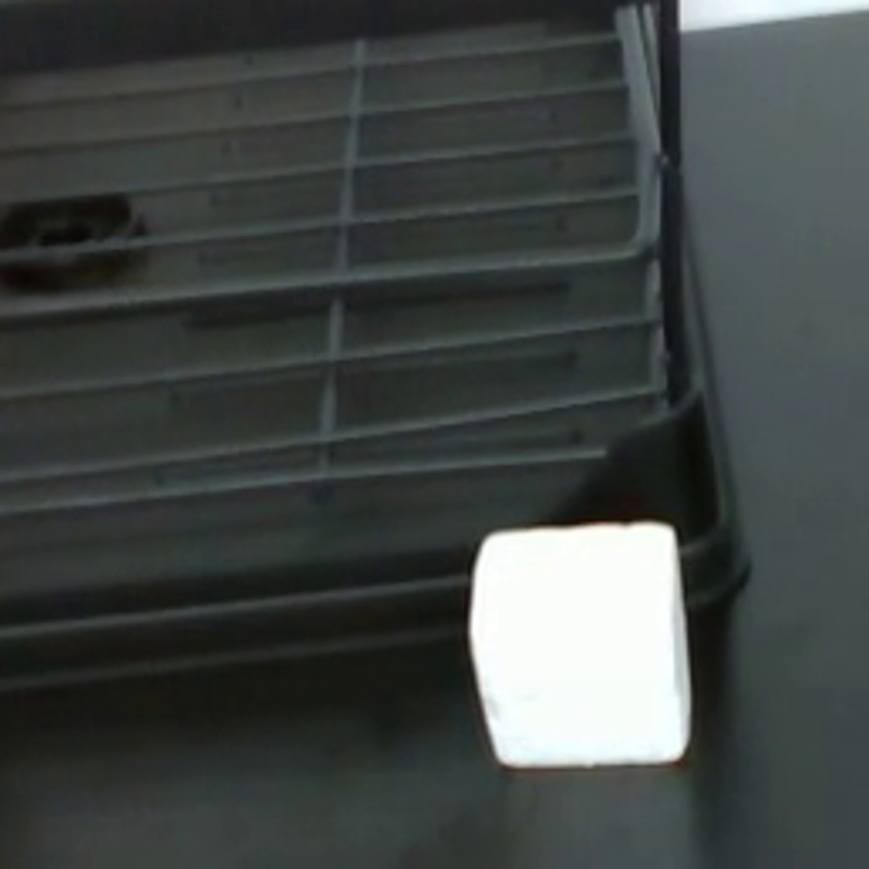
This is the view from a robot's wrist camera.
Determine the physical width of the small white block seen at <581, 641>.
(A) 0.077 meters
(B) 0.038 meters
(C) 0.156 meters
B
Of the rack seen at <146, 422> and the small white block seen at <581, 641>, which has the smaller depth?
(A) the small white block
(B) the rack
A
